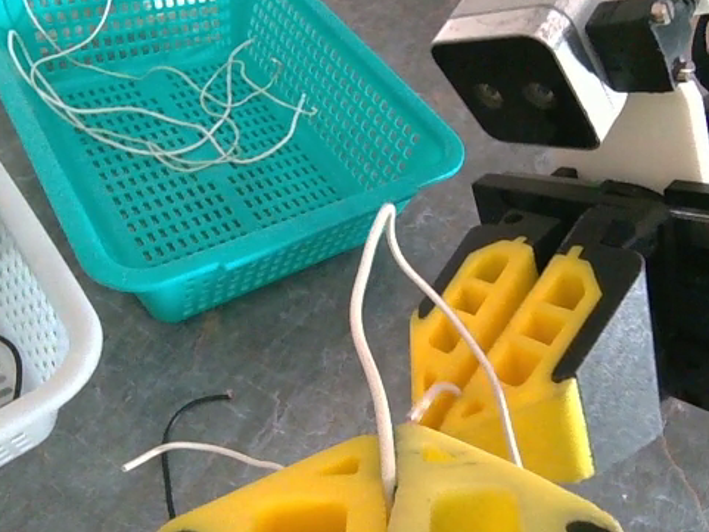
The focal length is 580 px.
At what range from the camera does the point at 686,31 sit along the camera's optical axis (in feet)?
0.42

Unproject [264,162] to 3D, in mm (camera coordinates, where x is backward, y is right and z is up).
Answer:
(-515, -79, 91)

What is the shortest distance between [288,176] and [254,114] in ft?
0.28

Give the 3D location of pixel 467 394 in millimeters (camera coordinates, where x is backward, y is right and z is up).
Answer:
(-149, 29, -33)

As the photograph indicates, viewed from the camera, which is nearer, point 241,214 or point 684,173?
point 684,173

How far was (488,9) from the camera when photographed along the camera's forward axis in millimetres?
145

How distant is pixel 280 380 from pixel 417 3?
569 millimetres

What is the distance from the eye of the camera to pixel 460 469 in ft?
0.25

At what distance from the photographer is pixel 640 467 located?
1.303 ft

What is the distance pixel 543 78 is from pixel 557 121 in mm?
14

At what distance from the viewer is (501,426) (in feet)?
0.45

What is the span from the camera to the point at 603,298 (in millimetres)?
140

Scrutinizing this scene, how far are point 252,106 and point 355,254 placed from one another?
193 mm

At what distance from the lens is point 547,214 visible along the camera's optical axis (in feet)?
0.59

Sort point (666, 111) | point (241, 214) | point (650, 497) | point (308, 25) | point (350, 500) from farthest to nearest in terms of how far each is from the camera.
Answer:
point (308, 25) > point (241, 214) > point (650, 497) > point (666, 111) > point (350, 500)

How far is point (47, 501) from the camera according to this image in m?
0.33

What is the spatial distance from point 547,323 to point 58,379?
22.1 centimetres

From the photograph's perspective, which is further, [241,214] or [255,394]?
[241,214]

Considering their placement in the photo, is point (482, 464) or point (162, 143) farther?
point (162, 143)

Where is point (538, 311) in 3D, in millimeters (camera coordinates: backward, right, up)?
(-149, 48, -12)

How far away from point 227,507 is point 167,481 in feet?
1.01

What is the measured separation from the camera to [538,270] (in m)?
0.17

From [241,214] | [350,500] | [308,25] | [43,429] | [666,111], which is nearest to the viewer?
[350,500]
